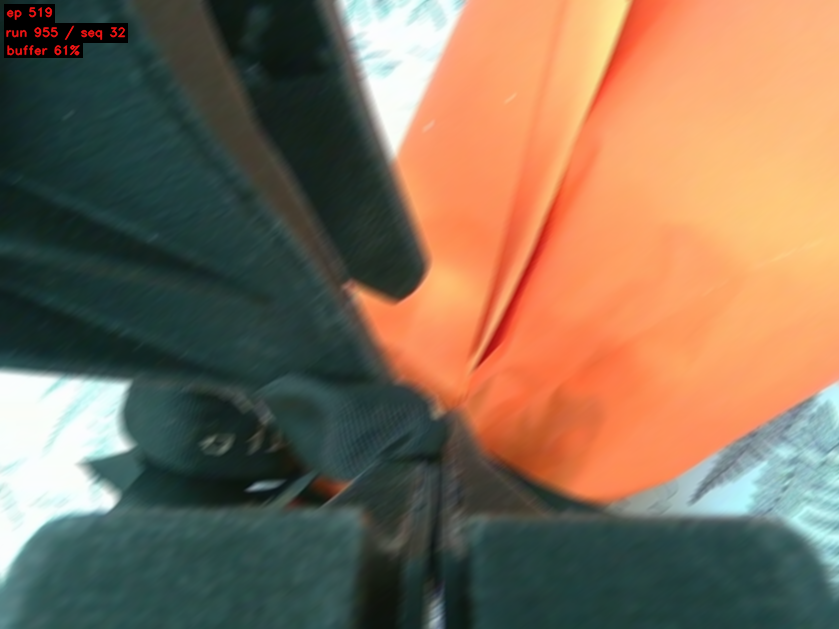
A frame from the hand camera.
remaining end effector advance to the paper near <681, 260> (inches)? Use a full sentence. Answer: In the pointing direction, the distance still to close between the jaws and the paper near <681, 260> is 1.5 in.
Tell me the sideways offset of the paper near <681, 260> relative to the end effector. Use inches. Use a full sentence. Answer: With respect to the gripper tips, the lateral displacement of the paper near <681, 260> is 2.5 in right.
